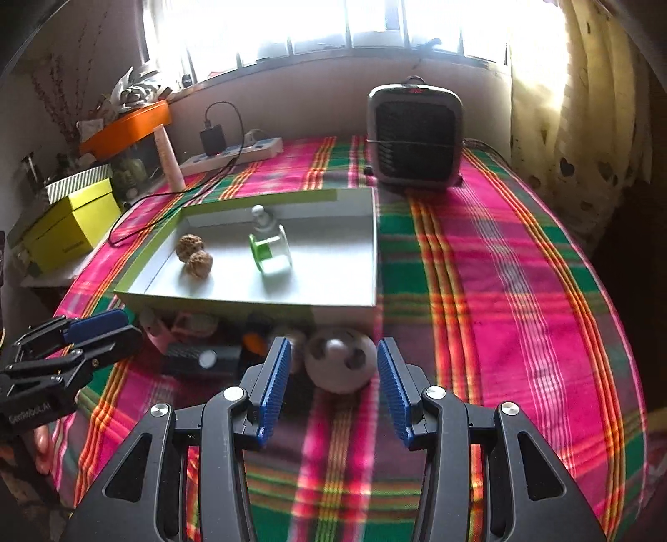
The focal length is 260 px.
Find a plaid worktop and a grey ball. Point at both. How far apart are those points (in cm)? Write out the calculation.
Plaid worktop: pixel (500, 271), depth ~ 19.4 cm
Grey ball: pixel (340, 365), depth ~ 14.1 cm
Gap across the image ~ 15.6 cm
Depth gap = 19.4 - 14.1 = 5.3 cm
Total distance = sqrt(gap across the image**2 + depth gap**2) = sqrt(15.6**2 + 5.3**2) = 16.5 cm
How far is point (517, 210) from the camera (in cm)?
25.9
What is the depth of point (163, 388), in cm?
15.3
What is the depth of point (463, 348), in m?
0.153
